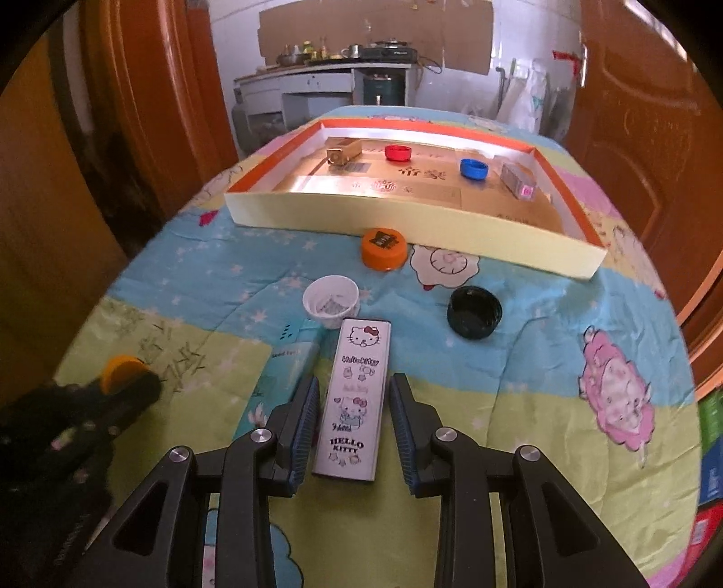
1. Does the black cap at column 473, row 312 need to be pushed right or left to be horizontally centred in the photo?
Left
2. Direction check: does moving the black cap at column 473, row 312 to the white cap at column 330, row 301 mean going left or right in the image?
Left
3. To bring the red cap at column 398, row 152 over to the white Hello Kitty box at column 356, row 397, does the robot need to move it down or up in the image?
Down
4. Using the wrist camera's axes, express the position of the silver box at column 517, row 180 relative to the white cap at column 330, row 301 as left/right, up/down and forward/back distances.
Right by 0.170 m; up by 0.121 m; forward by 0.067 m
